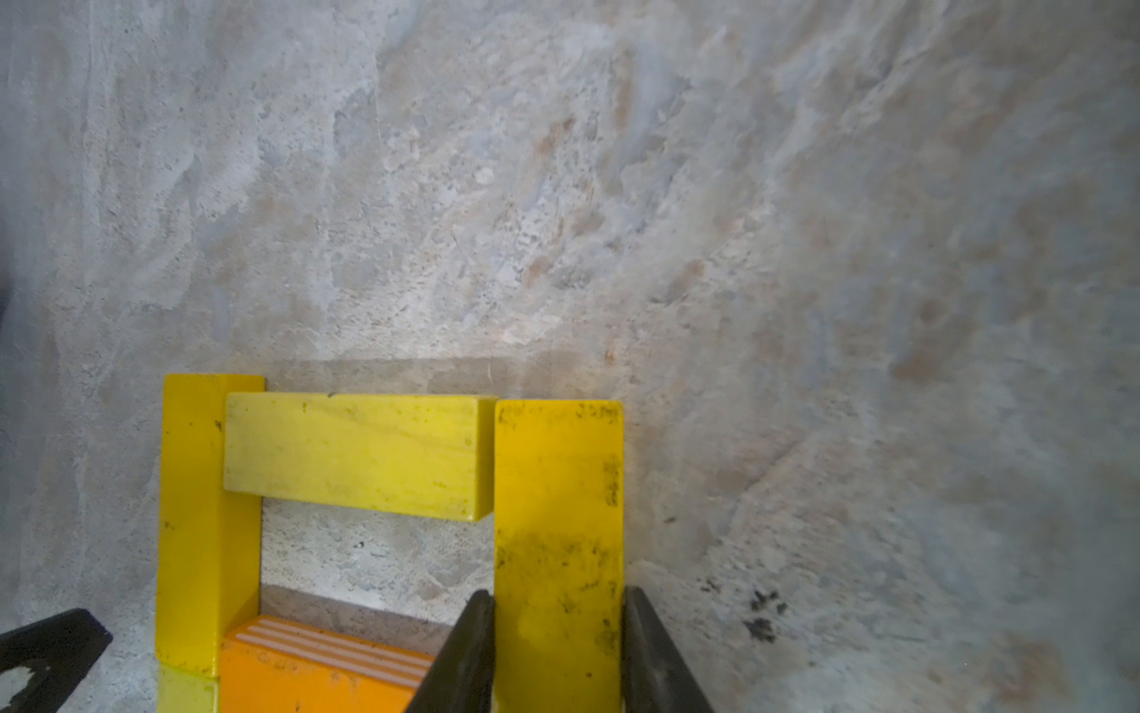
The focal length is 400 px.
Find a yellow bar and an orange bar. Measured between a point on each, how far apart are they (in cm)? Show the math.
Yellow bar: pixel (559, 482), depth ~ 8.7 cm
Orange bar: pixel (308, 679), depth ~ 11.6 cm
Difference across the image ~ 9.4 cm
Depth difference = 11.6 - 8.7 = 2.9 cm
Distance = sqrt(difference across the image**2 + depth difference**2) = sqrt(9.4**2 + 2.9**2) = 9.8 cm
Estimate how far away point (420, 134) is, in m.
0.13
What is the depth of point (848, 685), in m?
0.09
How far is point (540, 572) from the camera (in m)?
0.09
